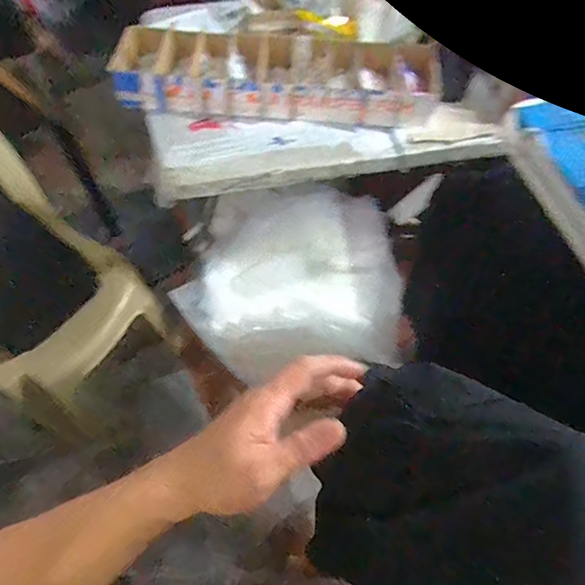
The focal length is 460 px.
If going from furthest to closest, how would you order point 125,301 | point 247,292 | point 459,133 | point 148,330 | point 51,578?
point 148,330
point 247,292
point 125,301
point 459,133
point 51,578

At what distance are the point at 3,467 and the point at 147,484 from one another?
1129 millimetres

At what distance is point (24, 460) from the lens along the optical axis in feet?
3.90

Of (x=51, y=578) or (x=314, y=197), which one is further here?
(x=314, y=197)

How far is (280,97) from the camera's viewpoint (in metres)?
0.90

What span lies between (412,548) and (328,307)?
98.2 cm

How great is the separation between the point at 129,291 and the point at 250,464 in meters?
0.91

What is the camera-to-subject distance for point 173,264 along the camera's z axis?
1.55 meters

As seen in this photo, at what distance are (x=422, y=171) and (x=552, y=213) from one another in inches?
19.25

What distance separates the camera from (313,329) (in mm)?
1235

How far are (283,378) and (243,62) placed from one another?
33.27 inches

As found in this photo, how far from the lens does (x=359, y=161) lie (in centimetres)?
87.4

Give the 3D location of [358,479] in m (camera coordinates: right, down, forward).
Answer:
(0.045, 0.127, 0.314)

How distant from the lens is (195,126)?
91.9 cm

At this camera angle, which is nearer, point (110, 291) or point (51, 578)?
point (51, 578)

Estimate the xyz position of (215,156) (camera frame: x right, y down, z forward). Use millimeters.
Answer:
(-146, -257, 873)

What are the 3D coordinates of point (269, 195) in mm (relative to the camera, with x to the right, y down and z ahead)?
(-65, -274, 1298)

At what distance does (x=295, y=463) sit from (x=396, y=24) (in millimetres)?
1088

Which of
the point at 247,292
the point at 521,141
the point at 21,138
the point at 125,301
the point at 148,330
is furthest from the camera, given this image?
the point at 21,138

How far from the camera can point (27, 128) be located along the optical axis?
5.698 feet

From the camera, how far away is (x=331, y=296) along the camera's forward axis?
127.8cm

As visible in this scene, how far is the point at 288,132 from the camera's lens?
907 mm

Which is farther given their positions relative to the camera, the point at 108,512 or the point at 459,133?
the point at 459,133
